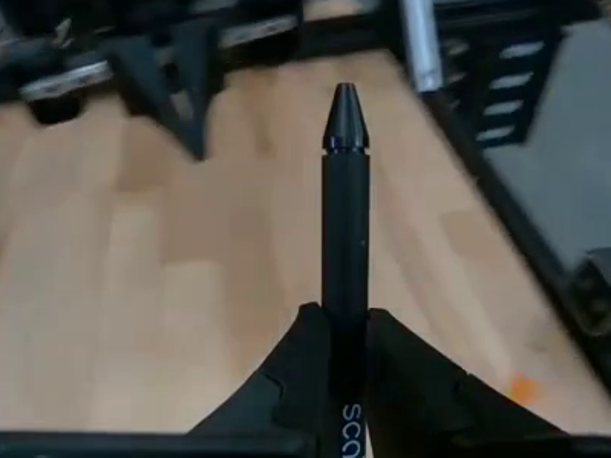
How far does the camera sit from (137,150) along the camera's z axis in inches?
20.46

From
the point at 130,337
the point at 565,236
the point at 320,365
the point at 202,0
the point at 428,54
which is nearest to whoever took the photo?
the point at 320,365

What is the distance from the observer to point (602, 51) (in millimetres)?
2229

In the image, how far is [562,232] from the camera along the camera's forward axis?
1.49 metres

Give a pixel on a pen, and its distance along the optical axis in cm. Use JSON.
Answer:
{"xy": [343, 256], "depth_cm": 9.6}

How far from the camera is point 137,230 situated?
436 mm

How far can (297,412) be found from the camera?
0.200ft

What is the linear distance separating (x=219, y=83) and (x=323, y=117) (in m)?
0.24

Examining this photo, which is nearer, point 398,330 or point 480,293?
point 398,330

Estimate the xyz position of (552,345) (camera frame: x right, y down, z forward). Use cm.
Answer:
(17.1, 8.1, 34.8)

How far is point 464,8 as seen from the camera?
671mm

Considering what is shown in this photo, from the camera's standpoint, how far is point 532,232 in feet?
1.37

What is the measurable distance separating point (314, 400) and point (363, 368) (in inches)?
1.10

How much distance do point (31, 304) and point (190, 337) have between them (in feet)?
0.46

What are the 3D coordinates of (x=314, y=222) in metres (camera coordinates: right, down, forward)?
(0.007, -0.005, 0.436)

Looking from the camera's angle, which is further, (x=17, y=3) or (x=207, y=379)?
(x=17, y=3)

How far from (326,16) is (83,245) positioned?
0.45 meters

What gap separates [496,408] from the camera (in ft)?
0.21
